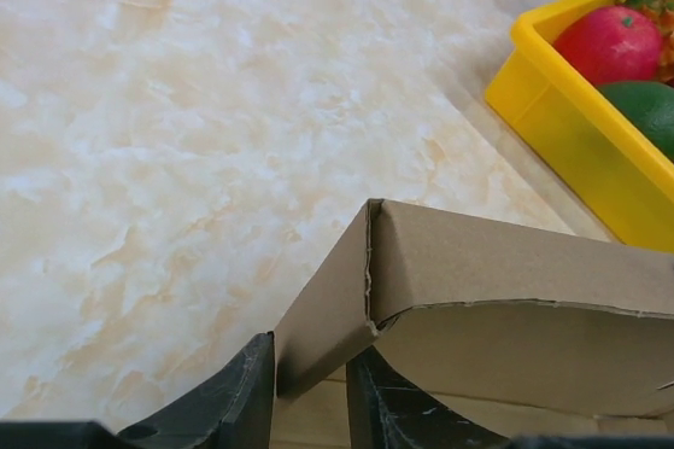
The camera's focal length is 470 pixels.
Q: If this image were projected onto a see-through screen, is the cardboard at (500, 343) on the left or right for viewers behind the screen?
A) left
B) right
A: A
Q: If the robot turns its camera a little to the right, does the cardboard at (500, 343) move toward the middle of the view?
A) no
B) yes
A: B
